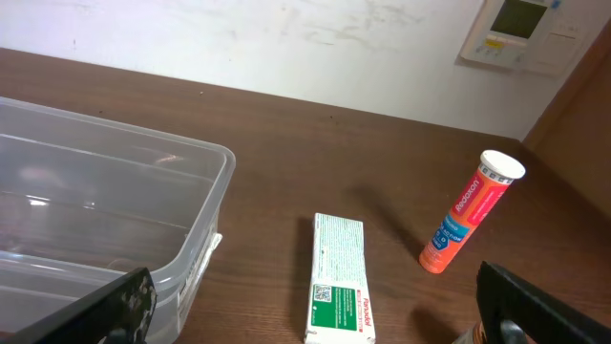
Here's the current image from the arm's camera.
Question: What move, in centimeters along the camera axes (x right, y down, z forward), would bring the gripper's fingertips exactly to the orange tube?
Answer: (15.7, -3.5, 14.8)

